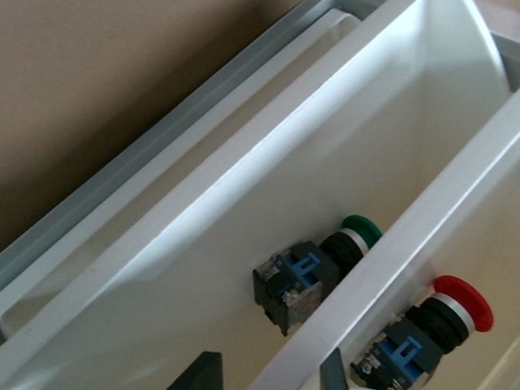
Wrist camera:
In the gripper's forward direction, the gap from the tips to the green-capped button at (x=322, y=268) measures 5.7 cm.
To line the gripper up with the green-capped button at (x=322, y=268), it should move 2.6 cm to the right and 2.9 cm up.
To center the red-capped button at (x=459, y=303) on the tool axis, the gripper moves 10.0 cm to the right and 0.8 cm up.
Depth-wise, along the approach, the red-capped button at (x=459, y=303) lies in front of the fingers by 6.0 cm.
